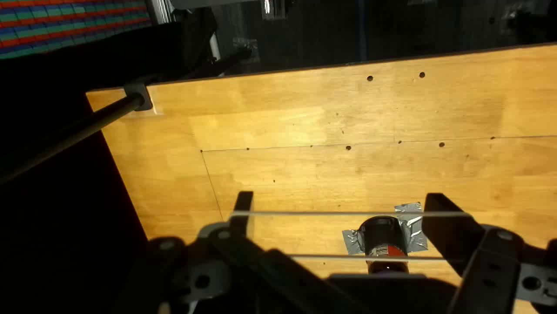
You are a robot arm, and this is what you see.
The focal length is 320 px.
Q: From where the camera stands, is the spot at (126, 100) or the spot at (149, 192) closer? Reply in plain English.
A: Between the spot at (126, 100) and the spot at (149, 192), the one closer to the camera is the spot at (126, 100).
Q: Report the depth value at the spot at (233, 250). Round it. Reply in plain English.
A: From the viewpoint of this photo, the spot at (233, 250) is 11 cm away.
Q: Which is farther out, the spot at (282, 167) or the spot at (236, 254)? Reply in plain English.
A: In terms of distance to the camera, between the spot at (282, 167) and the spot at (236, 254) the larger belongs to the spot at (282, 167).
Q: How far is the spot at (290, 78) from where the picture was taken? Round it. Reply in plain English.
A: The depth of the spot at (290, 78) is 55 cm.
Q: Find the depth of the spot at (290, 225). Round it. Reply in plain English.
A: From the lens, the spot at (290, 225) is about 72 cm away.
